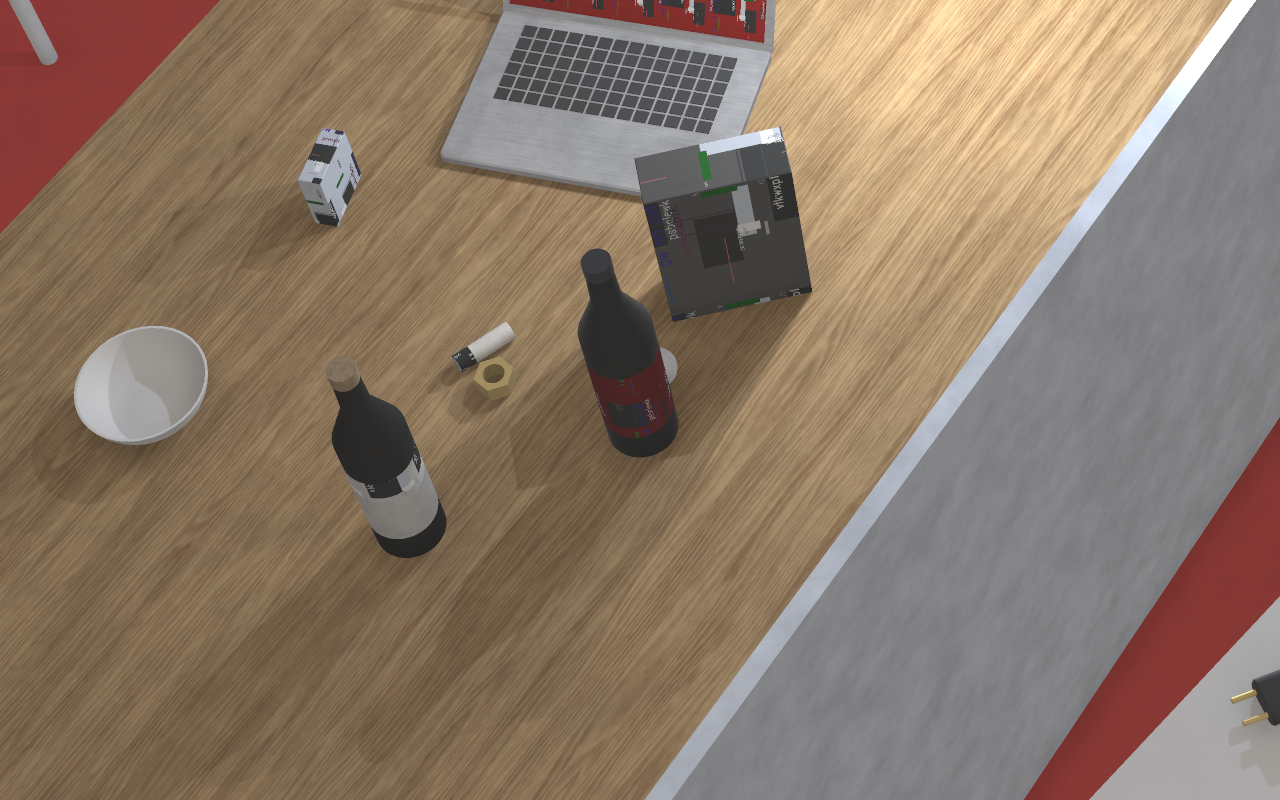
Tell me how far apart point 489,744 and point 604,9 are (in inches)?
36.44

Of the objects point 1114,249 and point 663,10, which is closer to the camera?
point 1114,249

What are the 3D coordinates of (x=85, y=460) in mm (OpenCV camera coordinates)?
(-604, 66, 2916)

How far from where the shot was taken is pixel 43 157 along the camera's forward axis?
13.342ft

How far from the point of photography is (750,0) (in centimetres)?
304.6

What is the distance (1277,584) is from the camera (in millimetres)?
3364

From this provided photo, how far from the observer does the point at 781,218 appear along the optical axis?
9.101ft

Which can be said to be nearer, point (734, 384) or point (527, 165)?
point (734, 384)

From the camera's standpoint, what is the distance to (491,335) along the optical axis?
9.507 feet

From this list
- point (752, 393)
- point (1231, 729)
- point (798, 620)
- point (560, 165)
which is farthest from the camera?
point (560, 165)

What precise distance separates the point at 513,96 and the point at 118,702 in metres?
0.84

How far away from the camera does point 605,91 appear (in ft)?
10.07

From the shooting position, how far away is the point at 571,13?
123.33 inches

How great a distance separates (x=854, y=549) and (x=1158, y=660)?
3.520ft

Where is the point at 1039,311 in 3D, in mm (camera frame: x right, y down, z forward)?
(375, -83, 2514)

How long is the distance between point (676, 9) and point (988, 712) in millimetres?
874

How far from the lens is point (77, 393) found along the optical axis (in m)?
2.91
